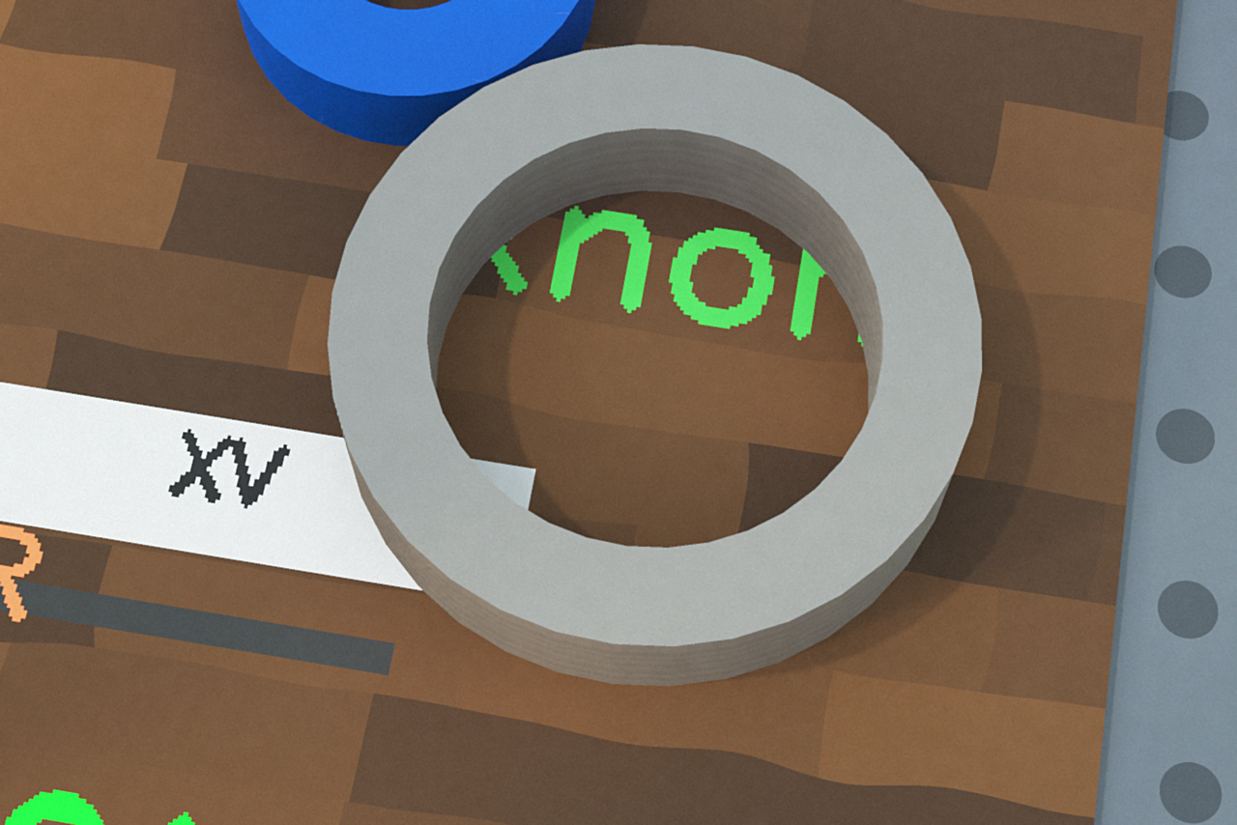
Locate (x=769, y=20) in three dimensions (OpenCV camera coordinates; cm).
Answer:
(2.8, -7.3, 46.5)

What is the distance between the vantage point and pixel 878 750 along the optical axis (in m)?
0.414

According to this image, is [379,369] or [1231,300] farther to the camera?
[1231,300]

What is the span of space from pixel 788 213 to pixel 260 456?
0.334 ft

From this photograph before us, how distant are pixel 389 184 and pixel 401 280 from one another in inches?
0.71

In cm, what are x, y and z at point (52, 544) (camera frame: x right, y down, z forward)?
(-9.7, 2.3, 42.6)

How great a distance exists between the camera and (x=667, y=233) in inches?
17.66

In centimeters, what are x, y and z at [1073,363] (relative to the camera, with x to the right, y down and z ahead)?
(8.0, -0.9, 44.0)

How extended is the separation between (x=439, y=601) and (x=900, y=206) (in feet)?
0.337

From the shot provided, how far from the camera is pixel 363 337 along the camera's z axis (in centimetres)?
41.4

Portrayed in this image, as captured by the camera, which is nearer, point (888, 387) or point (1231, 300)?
point (888, 387)

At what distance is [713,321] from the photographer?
0.442 meters

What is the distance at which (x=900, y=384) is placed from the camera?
1.352 ft

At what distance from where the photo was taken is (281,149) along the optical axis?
0.454 m

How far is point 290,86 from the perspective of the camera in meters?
0.451

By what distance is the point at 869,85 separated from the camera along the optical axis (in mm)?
460

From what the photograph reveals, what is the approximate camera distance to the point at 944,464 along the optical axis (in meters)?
0.407

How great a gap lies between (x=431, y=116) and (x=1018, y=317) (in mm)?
110

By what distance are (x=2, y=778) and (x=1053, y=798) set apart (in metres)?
0.173

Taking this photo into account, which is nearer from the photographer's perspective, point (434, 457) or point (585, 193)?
point (434, 457)

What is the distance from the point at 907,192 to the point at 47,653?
16.5 cm
